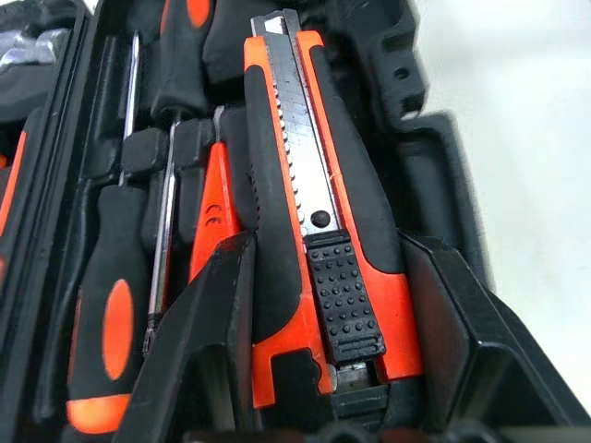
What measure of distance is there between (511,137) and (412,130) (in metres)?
0.044

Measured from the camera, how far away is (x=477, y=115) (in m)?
0.126

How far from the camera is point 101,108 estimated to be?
152mm

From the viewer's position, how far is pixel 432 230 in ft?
0.294

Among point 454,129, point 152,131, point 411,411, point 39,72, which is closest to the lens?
point 411,411

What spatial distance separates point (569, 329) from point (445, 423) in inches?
1.96

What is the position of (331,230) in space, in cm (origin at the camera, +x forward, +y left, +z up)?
(9.9, -1.0, -0.2)

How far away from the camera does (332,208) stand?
10.2cm

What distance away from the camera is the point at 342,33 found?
136 mm

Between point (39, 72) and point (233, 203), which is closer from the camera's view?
point (233, 203)

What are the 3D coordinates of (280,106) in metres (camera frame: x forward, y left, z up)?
(0.120, 0.005, 0.038)

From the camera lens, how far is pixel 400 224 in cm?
9.9

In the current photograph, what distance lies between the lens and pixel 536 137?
11.8cm

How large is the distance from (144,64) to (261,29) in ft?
0.208

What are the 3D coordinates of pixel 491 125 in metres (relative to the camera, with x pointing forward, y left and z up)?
(0.124, -0.067, 0.033)

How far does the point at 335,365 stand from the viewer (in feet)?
0.272

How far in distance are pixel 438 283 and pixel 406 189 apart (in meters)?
0.033

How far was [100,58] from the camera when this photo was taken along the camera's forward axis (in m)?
0.165

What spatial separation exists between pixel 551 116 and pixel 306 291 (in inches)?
4.04

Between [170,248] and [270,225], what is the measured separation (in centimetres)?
4.0

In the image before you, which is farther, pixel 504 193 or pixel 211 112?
pixel 211 112

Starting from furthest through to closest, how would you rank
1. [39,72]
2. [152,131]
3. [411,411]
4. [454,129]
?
1. [39,72]
2. [152,131]
3. [454,129]
4. [411,411]

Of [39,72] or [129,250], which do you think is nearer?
[129,250]
